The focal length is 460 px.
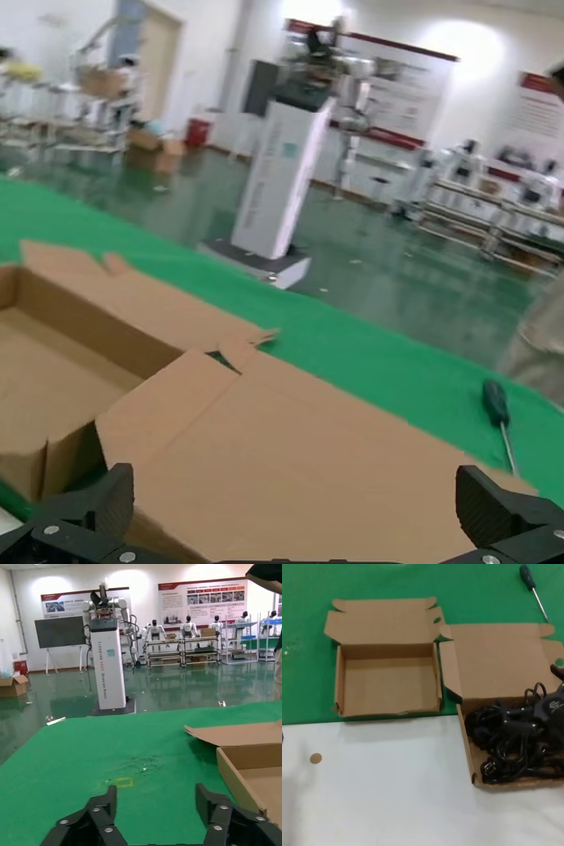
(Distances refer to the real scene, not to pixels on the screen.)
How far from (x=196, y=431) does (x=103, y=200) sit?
381.8cm

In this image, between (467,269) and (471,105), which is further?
(471,105)

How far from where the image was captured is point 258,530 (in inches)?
11.49

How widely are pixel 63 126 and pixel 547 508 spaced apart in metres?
5.784

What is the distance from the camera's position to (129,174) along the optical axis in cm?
483.8

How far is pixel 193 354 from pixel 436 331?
119.44 inches

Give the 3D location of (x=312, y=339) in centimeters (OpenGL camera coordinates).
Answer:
(4.3, -8.5, -68.0)

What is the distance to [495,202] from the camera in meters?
5.758

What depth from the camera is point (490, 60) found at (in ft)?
19.231

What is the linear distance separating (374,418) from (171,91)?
6678mm

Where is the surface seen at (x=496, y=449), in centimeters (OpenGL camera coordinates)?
(25.5, -19.9, -55.5)

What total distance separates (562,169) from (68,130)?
598.3cm

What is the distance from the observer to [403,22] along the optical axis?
6023 mm

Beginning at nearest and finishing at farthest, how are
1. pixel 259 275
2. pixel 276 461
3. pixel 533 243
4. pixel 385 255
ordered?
pixel 276 461
pixel 259 275
pixel 385 255
pixel 533 243

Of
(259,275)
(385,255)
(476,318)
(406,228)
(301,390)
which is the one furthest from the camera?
(406,228)

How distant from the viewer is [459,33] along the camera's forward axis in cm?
588.5

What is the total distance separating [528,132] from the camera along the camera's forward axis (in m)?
5.921

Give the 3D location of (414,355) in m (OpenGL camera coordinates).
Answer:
(0.208, -0.116, -0.736)

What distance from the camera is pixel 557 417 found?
0.679 meters

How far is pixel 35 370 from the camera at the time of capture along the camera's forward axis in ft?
1.414

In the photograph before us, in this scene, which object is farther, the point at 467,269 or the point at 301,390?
the point at 467,269

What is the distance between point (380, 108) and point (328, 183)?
4.172 ft

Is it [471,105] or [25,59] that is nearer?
[25,59]
